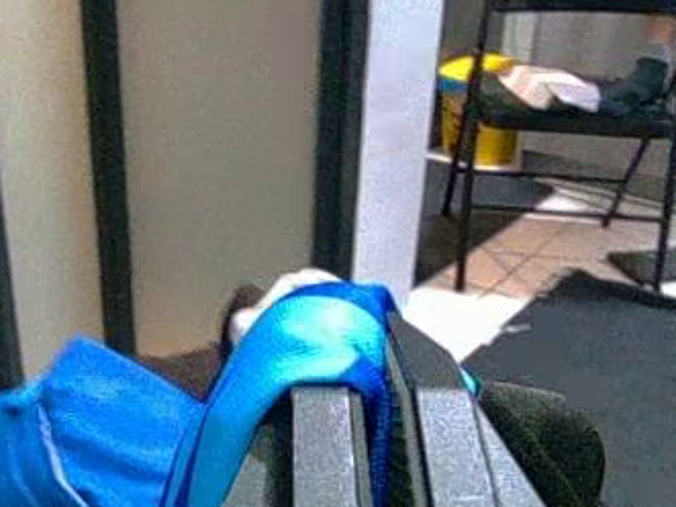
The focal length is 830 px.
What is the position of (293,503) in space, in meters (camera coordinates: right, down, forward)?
(-0.004, 0.022, 0.074)

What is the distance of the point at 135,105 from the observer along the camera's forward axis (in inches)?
38.38

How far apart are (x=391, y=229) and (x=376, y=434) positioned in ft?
4.222

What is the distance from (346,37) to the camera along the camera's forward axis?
1.144m

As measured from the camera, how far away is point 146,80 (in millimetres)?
972

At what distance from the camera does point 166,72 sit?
986mm

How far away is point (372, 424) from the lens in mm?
88

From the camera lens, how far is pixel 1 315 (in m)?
0.485

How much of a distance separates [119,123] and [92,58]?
0.083 meters

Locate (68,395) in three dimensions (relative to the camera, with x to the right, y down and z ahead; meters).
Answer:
(-0.127, 0.067, 0.382)

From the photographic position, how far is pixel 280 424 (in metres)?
0.085

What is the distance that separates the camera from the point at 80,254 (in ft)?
3.260

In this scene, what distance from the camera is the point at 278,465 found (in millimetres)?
80

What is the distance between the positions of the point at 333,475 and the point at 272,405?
12mm

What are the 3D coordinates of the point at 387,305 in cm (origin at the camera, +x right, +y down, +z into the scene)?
(0.6, 0.7, 10.8)
